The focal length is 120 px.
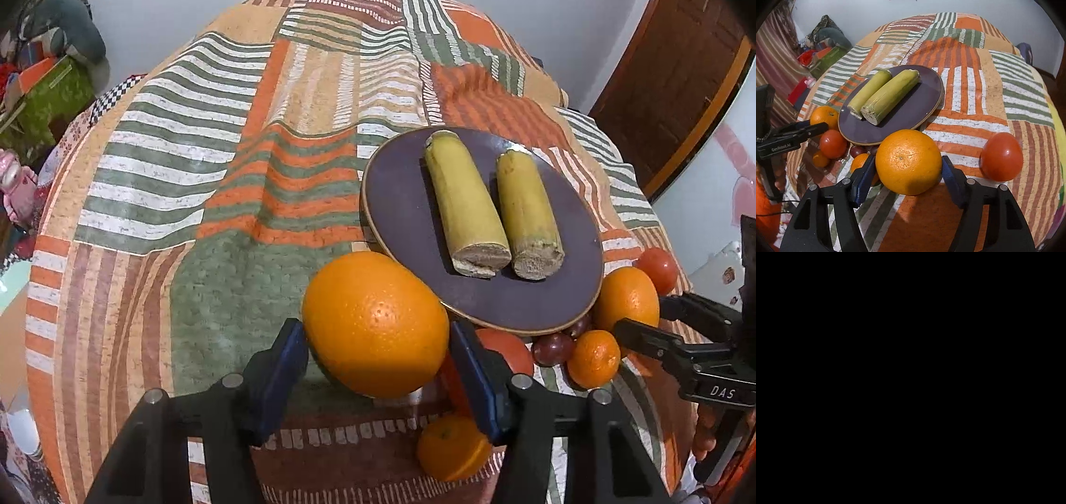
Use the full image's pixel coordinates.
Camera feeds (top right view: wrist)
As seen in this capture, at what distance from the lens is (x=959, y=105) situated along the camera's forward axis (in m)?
0.156

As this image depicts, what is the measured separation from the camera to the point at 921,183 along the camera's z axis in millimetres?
93

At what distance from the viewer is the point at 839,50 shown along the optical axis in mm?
1126

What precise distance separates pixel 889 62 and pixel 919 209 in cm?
30.2

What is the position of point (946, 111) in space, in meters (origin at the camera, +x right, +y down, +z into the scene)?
(0.053, -0.023, 0.154)

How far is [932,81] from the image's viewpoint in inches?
7.09

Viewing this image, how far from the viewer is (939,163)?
10.1 cm

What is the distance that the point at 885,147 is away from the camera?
10.4 cm

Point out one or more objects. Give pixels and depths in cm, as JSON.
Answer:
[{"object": "purple plate", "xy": [911, 114], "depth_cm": 16.1}]

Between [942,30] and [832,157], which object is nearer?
[832,157]

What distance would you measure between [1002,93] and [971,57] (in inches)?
4.46

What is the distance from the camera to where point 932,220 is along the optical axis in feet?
0.283

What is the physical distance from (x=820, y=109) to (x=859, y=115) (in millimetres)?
83

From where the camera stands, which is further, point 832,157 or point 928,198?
point 832,157

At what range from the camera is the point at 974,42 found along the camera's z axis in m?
0.260

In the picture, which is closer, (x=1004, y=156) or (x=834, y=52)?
(x=1004, y=156)

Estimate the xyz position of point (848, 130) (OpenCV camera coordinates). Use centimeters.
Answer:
(-9.4, 0.4, 17.3)

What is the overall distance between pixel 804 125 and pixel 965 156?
275 millimetres
